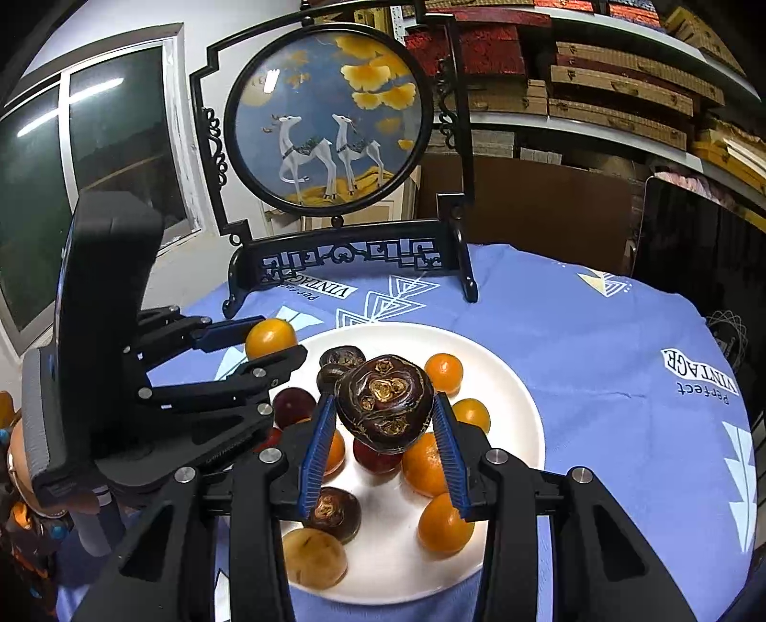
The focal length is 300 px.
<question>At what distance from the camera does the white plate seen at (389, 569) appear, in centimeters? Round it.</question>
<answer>~14 cm</answer>
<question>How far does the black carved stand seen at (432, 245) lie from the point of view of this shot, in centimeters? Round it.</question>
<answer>~44 cm</answer>
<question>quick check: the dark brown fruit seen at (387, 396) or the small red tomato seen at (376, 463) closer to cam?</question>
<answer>the dark brown fruit</answer>
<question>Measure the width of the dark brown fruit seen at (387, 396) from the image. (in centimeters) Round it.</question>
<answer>~4 cm</answer>
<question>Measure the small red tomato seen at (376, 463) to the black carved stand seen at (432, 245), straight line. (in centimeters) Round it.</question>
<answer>~34 cm</answer>
